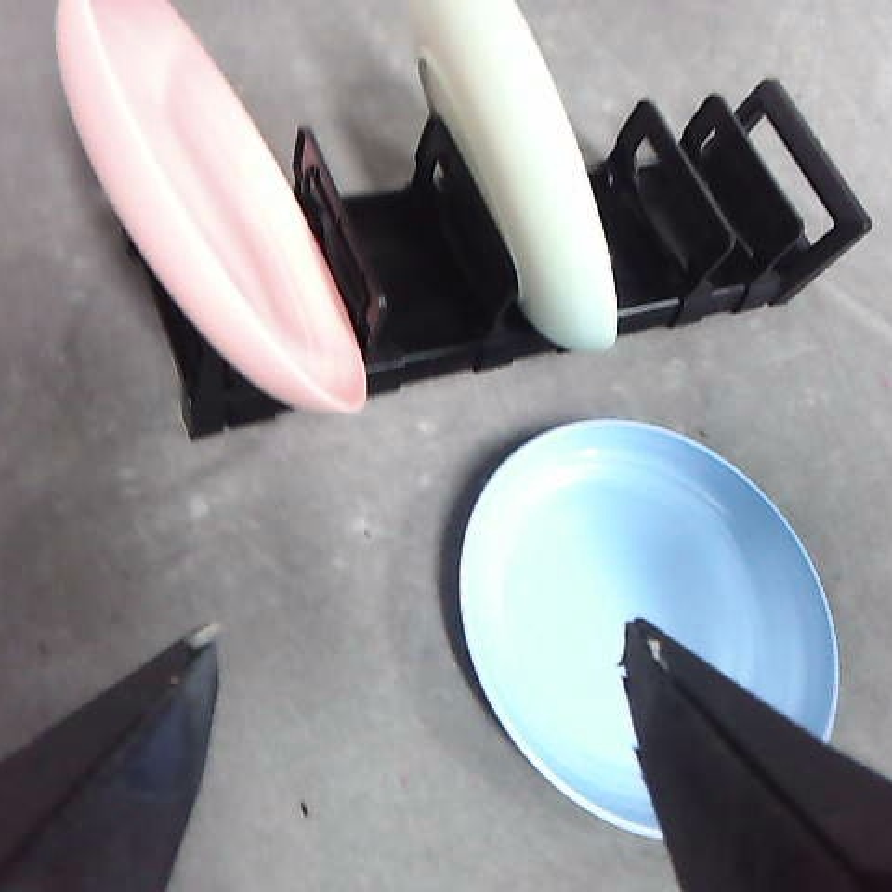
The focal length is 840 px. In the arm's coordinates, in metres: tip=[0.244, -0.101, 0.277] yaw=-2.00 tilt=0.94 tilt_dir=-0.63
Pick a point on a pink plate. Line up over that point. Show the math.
Pink plate: pixel (199, 153)
Going straight down, the gripper lands at: (264, 854)
Offset right in the picture ≈ -0.063 m
Offset up in the picture ≈ 0.277 m
Picture right, in the arm's axes = (cos(yaw), sin(yaw)) = (cos(-2.00), sin(-2.00)) = (-0.416, -0.909)
Picture up, in the arm's axes = (-sin(yaw), cos(yaw)) = (0.909, -0.416)
Move = offset right × picture right + offset up × picture up = -0.063 × (-0.416, -0.909) + 0.277 × (0.909, -0.416) = (0.278, -0.058) m
New position = tip + move = (0.244, -0.101) + (0.278, -0.058) = (0.522, -0.159) m
Distance to move = √(0.278² + (-0.058)²) = 0.284 m
Lined up before moving (within 0.02 m)? 0.284 ≥ 0.02, so no
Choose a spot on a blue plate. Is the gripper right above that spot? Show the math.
Blue plate: pixel (608, 524)
Going straight down, the gripper lands at: (264, 854)
Offset right in the picture ≈ 0.164 m
Offset up in the picture ≈ 0.159 m
Picture right, in the arm's axes = (cos(yaw), sin(yaw)) = (cos(-2.00), sin(-2.00)) = (-0.416, -0.909)
Picture up, in the arm's axes = (-sin(yaw), cos(yaw)) = (0.909, -0.416)
Move = offset right × picture right + offset up × picture up = 0.164 × (-0.416, -0.909) + 0.159 × (0.909, -0.416) = (0.076, -0.215) m
New position = tip + move = (0.244, -0.101) + (0.076, -0.215) = (0.320, -0.316) m
Distance to move = √(0.076² + (-0.215)²) = 0.228 m
Lined up (within 0.02 m)? 0.228 ≥ 0.02, so no
